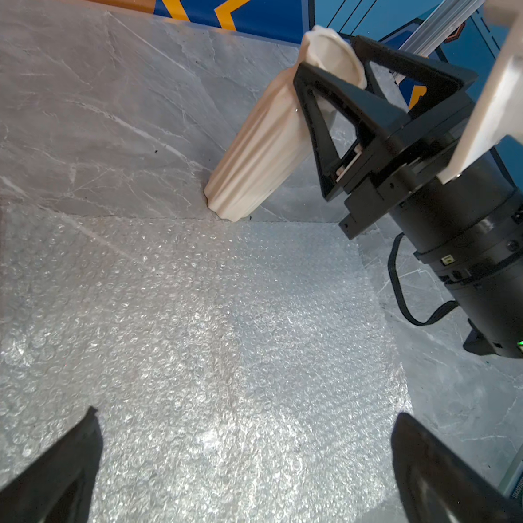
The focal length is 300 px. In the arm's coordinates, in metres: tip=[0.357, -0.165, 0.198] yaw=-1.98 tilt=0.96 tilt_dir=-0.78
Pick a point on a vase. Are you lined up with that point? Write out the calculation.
Vase: pixel (260, 151)
Going straight down, the gripper lands at: (151, 411)
Gap right in the image ≈ 0.051 m
Gap up in the image ≈ 0.197 m
Image right, in the arm's axes = (cos(yaw), sin(yaw)) = (cos(-1.98), sin(-1.98)) = (-0.398, -0.917)
Image up, in the arm's axes = (-sin(yaw), cos(yaw)) = (0.917, -0.398)
Move = gap right × image right + gap up × image up = 0.051 × (-0.398, -0.917) + 0.197 × (0.917, -0.398) = (0.160, -0.125) m
Goal = tip + move = (0.357, -0.165) + (0.160, -0.125) = (0.517, -0.290) m
Distance to move = √(0.160² + (-0.125)²) = 0.203 m
Lined up (within 0.02 m)? 0.203 ≥ 0.02, so no
